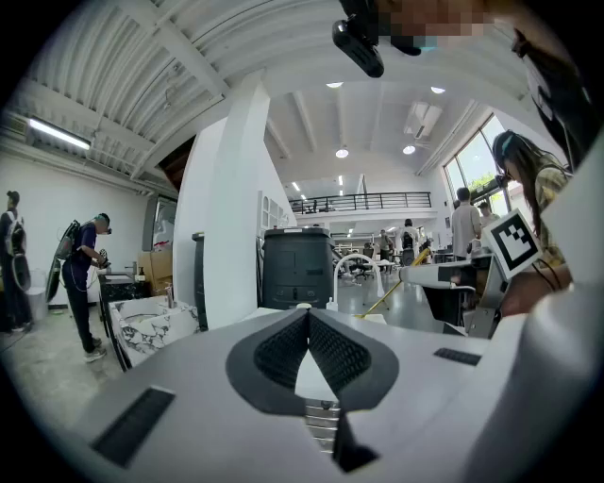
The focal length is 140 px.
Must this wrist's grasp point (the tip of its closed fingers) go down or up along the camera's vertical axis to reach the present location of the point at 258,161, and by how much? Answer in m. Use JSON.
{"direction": "up", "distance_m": 0.631}

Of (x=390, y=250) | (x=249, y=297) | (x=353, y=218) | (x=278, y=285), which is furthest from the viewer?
(x=353, y=218)

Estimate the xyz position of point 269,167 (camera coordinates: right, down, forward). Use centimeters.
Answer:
(-78.5, -165.6, 295.0)

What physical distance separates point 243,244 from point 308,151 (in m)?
6.989

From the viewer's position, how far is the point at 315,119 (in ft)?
14.923

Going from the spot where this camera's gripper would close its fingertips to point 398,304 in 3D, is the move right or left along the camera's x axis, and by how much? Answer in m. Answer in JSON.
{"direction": "right", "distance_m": 1.524}

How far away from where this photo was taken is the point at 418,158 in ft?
15.637

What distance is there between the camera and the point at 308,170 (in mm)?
6223

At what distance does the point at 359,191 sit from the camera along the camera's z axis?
247.69 inches

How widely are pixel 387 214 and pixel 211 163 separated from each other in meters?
6.197

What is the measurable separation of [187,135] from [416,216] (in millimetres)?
7394

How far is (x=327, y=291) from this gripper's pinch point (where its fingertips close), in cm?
95.1

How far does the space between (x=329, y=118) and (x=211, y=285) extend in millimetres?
6391

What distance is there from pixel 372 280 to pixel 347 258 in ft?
13.148

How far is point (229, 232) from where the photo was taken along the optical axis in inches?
27.63

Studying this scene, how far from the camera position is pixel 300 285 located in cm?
100.3

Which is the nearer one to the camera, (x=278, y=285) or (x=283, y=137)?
(x=278, y=285)

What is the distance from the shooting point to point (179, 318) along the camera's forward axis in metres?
0.578

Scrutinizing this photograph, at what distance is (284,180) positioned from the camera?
640.0cm

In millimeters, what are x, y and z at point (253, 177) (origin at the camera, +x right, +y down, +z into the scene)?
(-345, -429, 890)

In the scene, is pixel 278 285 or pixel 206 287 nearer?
pixel 206 287

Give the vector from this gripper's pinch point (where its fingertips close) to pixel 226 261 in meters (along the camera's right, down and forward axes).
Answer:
(-0.412, 0.056, 0.578)

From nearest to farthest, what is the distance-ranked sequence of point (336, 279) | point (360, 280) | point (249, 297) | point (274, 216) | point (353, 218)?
point (336, 279) → point (249, 297) → point (274, 216) → point (360, 280) → point (353, 218)

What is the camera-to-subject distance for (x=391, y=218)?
5470 mm

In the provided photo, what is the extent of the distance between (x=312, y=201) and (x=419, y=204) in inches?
192.20

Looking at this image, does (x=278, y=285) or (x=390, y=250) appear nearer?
(x=278, y=285)

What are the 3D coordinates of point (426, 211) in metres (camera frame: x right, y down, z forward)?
(5.237, -1.258, 4.987)
